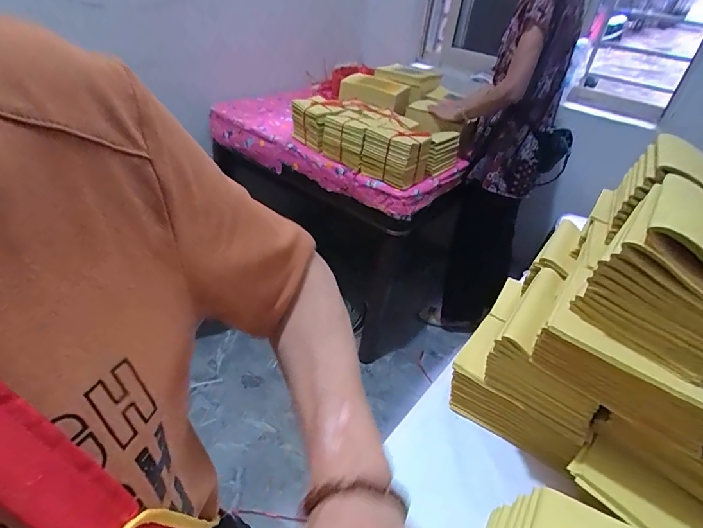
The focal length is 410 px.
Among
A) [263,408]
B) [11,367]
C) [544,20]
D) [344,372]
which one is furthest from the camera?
[263,408]

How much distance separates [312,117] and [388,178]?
1.200 feet

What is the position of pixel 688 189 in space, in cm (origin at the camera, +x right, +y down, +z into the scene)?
(35.2, -7.7, 42.3)

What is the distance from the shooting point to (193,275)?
227 mm

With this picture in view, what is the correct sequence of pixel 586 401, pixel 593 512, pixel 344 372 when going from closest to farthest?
pixel 344 372, pixel 593 512, pixel 586 401

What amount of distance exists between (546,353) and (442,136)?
3.853 ft

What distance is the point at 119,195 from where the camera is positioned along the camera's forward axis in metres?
0.182

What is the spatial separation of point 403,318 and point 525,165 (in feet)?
3.164

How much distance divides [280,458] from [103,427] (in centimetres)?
135.4

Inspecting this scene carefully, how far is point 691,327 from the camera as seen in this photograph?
1.103 feet

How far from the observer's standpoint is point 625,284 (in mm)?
357

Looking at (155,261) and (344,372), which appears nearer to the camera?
(155,261)

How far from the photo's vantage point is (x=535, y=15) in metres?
1.121

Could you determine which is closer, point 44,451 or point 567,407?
point 44,451

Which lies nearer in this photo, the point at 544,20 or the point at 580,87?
the point at 544,20

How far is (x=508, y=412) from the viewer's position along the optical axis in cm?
50.1

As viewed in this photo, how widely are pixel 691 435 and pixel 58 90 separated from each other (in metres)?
0.514

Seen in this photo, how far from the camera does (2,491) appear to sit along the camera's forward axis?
0.443 feet

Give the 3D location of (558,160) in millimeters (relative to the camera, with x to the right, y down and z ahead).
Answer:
(721, -361, 1413)

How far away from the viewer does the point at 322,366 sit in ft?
0.964

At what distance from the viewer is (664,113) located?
67.62 inches

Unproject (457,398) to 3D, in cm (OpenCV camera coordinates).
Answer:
(14.1, 17.9, 54.2)

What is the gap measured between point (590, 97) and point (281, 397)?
208.5cm
